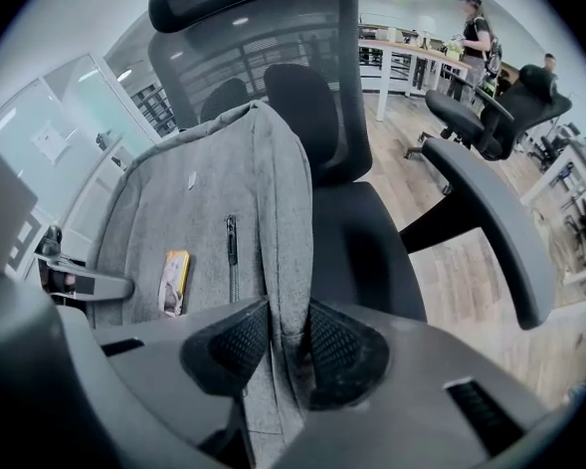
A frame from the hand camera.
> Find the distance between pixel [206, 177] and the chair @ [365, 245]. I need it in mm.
about 296 mm
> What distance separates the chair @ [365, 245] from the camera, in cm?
about 28.2 cm
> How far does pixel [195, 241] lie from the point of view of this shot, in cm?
about 15.0 cm
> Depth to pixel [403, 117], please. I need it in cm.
about 115.5 cm
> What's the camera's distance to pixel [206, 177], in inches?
about 6.9 in
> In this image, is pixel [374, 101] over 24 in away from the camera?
yep
